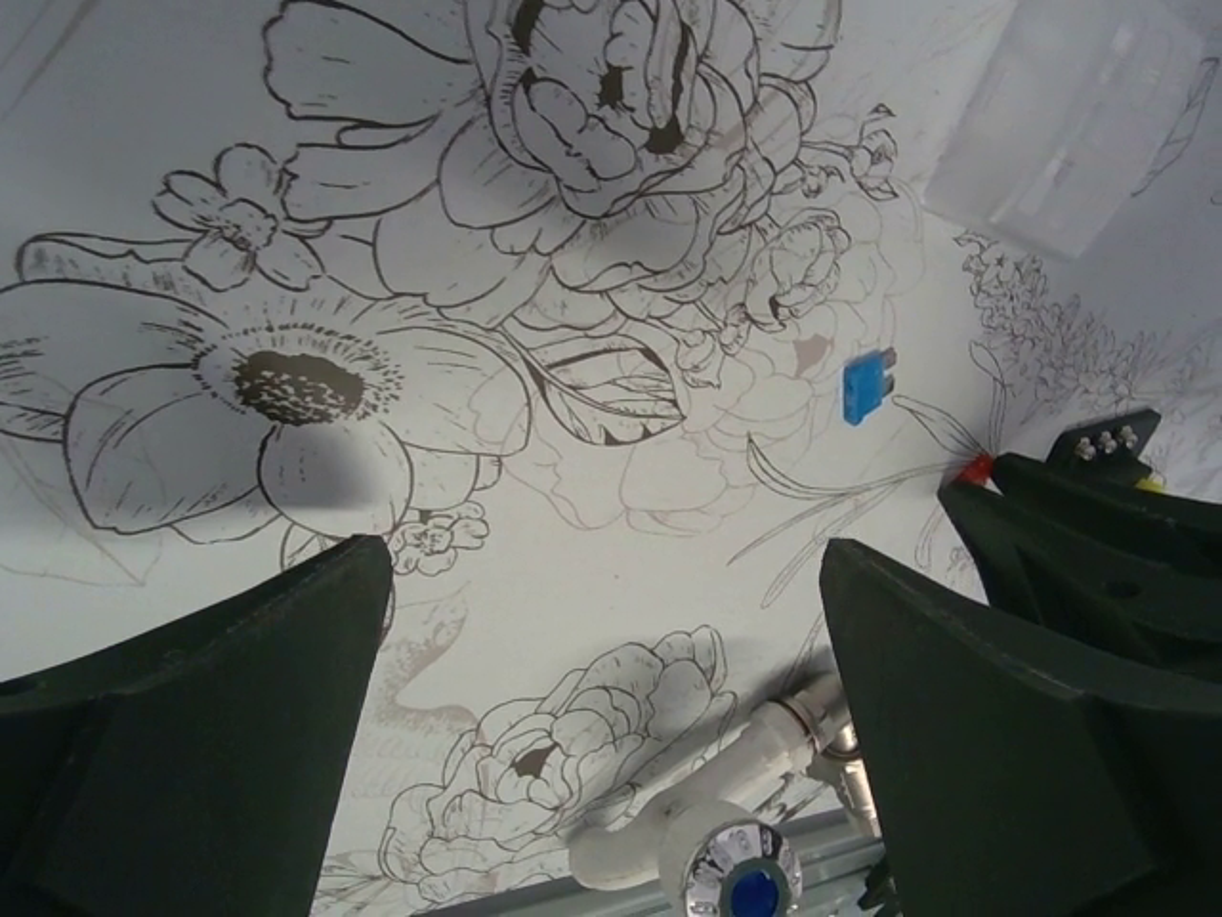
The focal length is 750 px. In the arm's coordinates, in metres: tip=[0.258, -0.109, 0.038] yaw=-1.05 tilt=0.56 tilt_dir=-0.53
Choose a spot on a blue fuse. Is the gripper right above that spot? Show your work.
Blue fuse: at (867, 383)
Spot straight below the gripper: (514, 464)
Gap right in the picture ≈ 0.109 m
Gap up in the picture ≈ -0.006 m, after correcting for the viewing angle (in raw pixels, the point is above the landing spot)
Picture right, in the arm's axes = (cos(yaw), sin(yaw)) = (cos(-1.05), sin(-1.05)) = (0.498, -0.867)
Picture up, in the arm's axes = (-sin(yaw), cos(yaw)) = (0.867, 0.498)
Move = gap right · picture right + gap up · picture up = 0.109 · (0.498, -0.867) + (-0.006) · (0.867, 0.498) = (0.049, -0.097) m
Goal = tip + move = (0.258, -0.109) + (0.049, -0.097) = (0.307, -0.206) m
Length of the move = √(0.049² + (-0.097)²) = 0.109 m
Lined up (within 0.02 m)? 0.109 ≥ 0.02, so no
